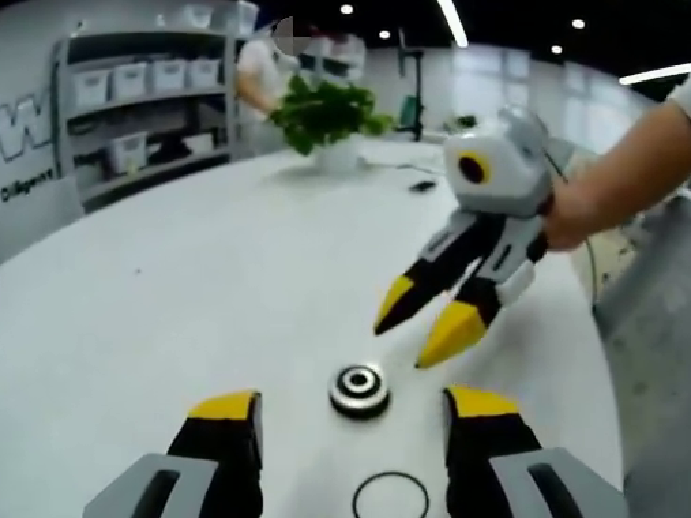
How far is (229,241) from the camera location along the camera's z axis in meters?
0.431

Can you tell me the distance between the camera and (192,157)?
2037 millimetres

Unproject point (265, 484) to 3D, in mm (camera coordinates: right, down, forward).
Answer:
(-48, 134, 129)

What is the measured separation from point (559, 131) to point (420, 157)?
4.589m

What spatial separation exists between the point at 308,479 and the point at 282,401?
2.53 inches

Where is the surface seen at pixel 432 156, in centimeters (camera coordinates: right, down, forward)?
(39.2, -46.4, 121.0)

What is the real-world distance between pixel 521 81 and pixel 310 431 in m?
5.691

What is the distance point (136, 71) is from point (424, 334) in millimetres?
2280

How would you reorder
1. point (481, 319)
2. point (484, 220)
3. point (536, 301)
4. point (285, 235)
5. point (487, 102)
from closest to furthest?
1. point (481, 319)
2. point (484, 220)
3. point (536, 301)
4. point (285, 235)
5. point (487, 102)

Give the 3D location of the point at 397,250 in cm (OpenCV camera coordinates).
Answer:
(7.2, -1.2, 39.7)

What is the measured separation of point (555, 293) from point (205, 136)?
271.5 cm

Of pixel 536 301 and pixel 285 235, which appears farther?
pixel 285 235

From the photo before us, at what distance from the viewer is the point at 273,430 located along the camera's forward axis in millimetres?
166

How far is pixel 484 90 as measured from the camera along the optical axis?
4083 millimetres

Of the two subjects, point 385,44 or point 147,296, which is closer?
point 147,296

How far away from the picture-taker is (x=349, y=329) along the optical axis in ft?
0.849

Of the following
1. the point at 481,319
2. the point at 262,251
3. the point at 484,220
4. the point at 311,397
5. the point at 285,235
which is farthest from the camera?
the point at 285,235

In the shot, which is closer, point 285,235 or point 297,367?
point 297,367

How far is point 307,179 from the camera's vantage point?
80.4 centimetres

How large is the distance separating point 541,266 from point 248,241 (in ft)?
1.451

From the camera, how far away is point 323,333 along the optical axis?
0.836ft

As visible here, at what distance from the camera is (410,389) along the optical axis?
19.7cm

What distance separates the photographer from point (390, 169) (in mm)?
908
